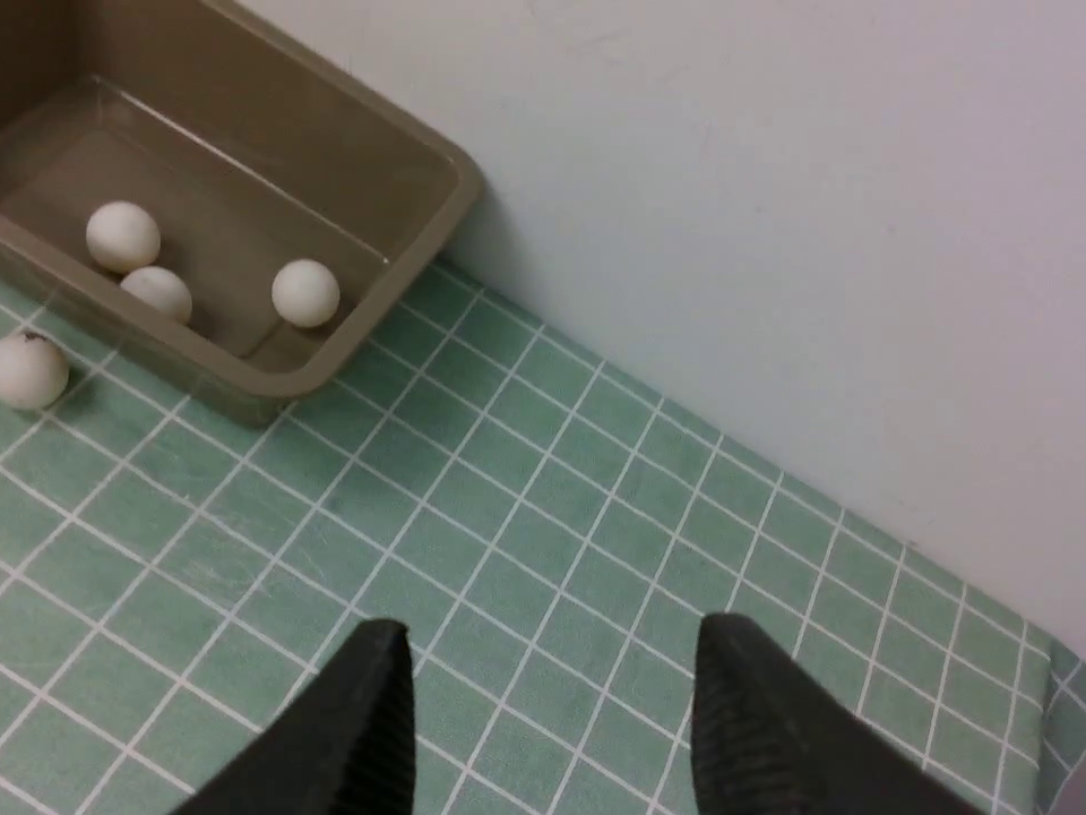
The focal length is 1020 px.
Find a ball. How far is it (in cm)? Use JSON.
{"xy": [121, 233], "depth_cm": 58.6}
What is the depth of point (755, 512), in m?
0.683
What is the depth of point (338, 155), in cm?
65.1
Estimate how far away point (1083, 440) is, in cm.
59.1
